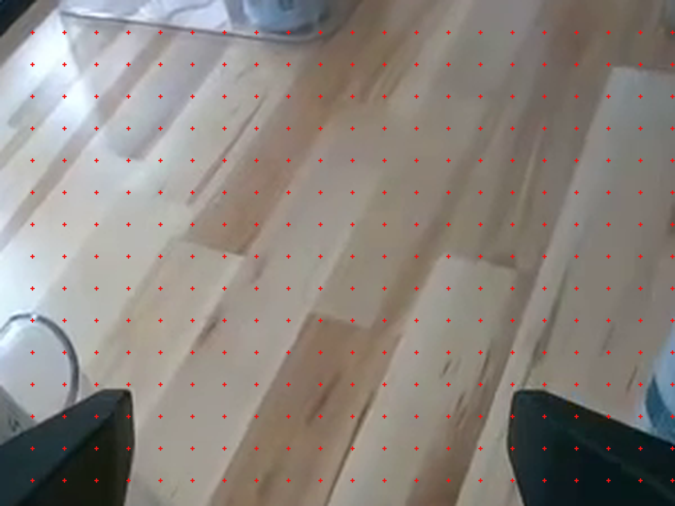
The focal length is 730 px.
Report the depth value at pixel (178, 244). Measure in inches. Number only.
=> 14.4
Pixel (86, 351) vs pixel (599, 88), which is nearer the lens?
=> pixel (86, 351)
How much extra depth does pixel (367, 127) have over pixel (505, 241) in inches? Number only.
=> 2.4
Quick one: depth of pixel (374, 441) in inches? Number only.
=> 11.3
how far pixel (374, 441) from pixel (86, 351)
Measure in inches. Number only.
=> 5.6
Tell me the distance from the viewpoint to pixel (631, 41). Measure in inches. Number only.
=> 16.2
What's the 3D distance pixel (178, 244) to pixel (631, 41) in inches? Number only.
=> 10.4
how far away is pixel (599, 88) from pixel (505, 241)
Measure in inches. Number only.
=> 4.4
